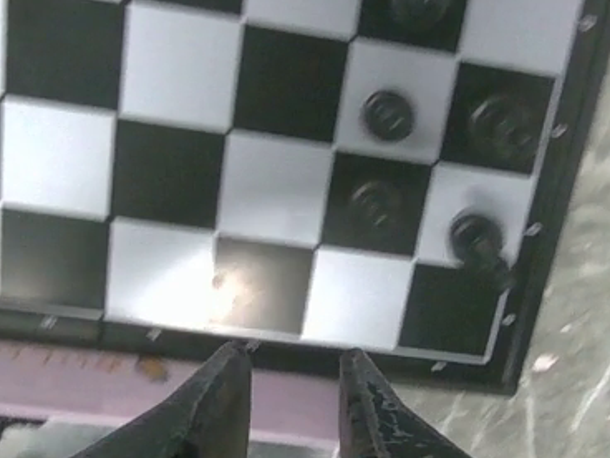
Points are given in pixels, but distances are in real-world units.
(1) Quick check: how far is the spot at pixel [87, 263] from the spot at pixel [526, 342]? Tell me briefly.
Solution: Straight line: 14.6cm.
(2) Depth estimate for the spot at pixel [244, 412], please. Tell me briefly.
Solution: Looks like 13.8cm.
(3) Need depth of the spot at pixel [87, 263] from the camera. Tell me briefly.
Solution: 22.3cm.
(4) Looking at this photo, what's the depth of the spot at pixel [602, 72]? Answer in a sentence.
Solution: The camera is 21.6cm from the spot at pixel [602, 72].
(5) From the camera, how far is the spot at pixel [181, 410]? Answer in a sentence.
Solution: Its depth is about 10.3cm.
